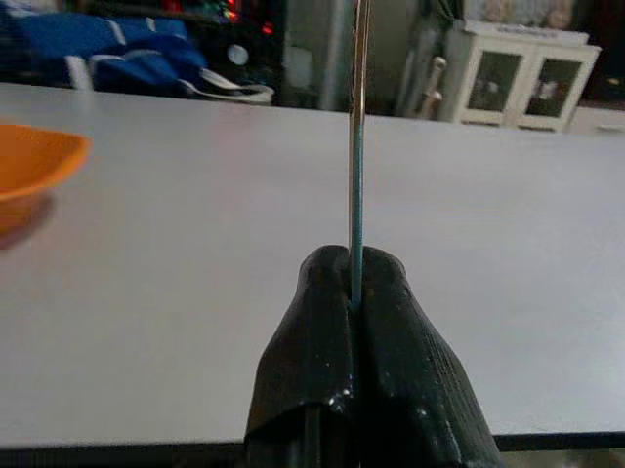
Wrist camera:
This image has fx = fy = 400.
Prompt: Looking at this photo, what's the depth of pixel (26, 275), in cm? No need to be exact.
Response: 27

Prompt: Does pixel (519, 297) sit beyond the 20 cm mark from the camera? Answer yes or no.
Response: yes

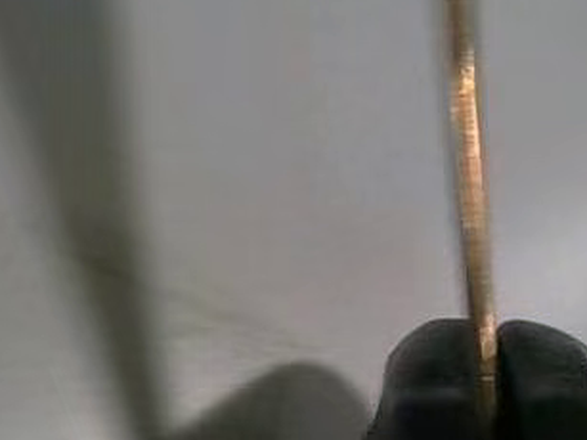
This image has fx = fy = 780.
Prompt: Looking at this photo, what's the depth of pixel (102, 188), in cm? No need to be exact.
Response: 10

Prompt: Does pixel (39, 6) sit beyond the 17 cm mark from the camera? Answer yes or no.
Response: no

